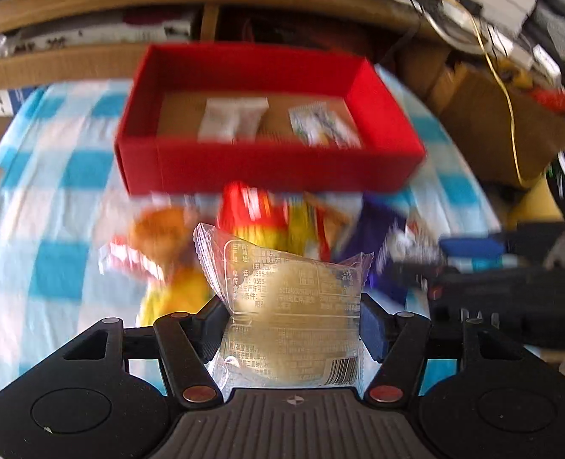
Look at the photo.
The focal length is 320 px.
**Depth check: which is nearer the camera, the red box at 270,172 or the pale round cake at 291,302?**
the pale round cake

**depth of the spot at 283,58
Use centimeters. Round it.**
36 cm

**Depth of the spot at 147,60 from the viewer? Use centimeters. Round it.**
29 cm

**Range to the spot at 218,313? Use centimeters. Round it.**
12 cm

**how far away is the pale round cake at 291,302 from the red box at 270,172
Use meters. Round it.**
0.16 m

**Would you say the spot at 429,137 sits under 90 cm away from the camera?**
yes

